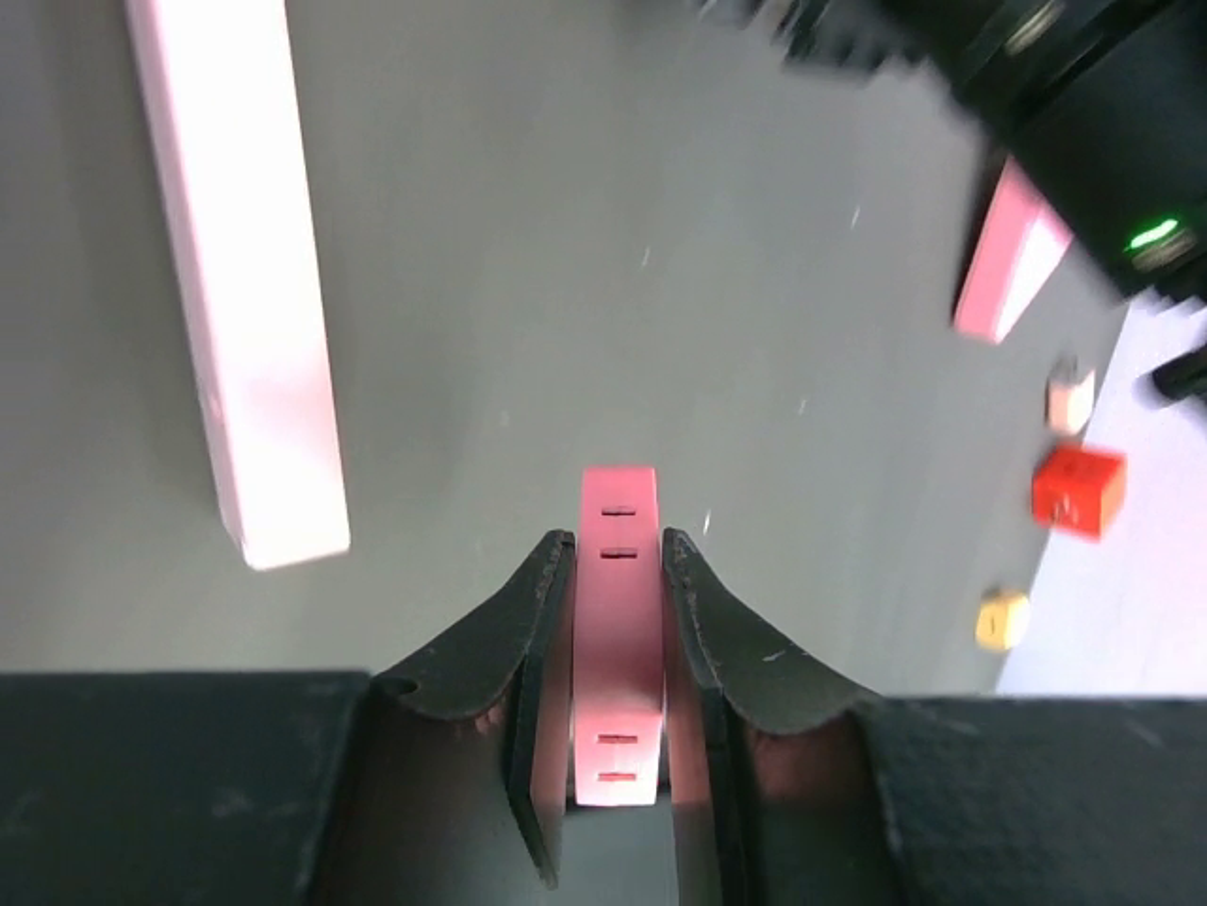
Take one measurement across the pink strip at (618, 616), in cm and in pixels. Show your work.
Actual size ≈ 7.0 cm
Edges: (618, 469), (618, 805)
Size in pixels = 805 − 469 = 336 px
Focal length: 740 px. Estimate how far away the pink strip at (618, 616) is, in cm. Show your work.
Depth = focal length × actual size / size in pixels = 740 × 7.0 / 336 = 15.4 cm
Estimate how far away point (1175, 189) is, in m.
0.160
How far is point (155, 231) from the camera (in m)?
0.196
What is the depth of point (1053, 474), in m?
0.679
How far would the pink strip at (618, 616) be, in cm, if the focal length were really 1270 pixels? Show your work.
Depth = focal length × actual size / size in pixels = 1270 × 7.0 / 336 = 26.5 cm
